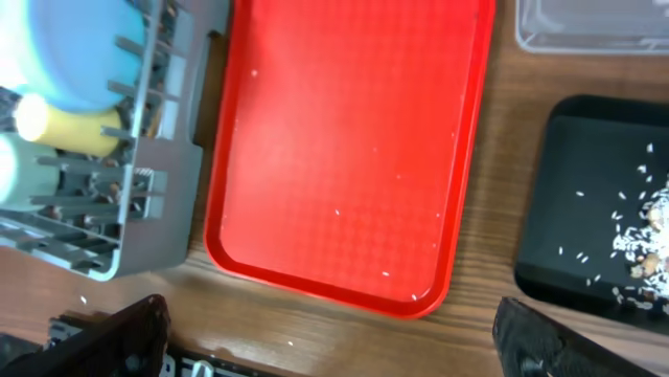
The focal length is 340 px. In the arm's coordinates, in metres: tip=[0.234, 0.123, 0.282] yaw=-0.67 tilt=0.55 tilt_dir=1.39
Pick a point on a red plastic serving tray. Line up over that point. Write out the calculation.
Red plastic serving tray: at (356, 72)
Spot straight below the gripper: (405, 233)
Gap right in the image: about -0.054 m
Gap up in the image: about 0.184 m
Image right, in the arm's axes = (cos(yaw), sin(yaw)) = (cos(-0.67), sin(-0.67)) = (0.784, -0.621)
Image up, in the arm's axes = (-sin(yaw), cos(yaw)) = (0.621, 0.784)
Move = gap right * image right + gap up * image up = -0.054 * (0.784, -0.621) + 0.184 * (0.621, 0.784) = (0.072, 0.178) m
New position = tip + move = (0.234, 0.123) + (0.072, 0.178) = (0.306, 0.301) m
Length of the move = sqrt(0.072^2 + 0.178^2) = 0.192 m
Lined up already (within 0.02 m)? 0.192 >= 0.02, so no
